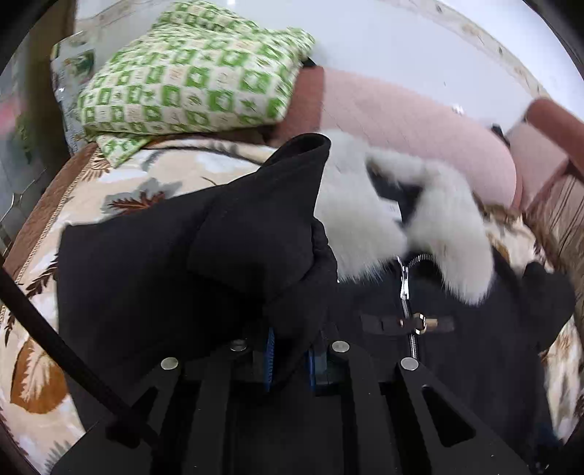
Of point column 289, row 217 and point column 361, row 329, the more distant from the viewpoint is point column 361, row 329.
The picture puts point column 447, row 270 at a depth of 221mm.
Point column 431, row 91 appears at a camera distance of 494mm.
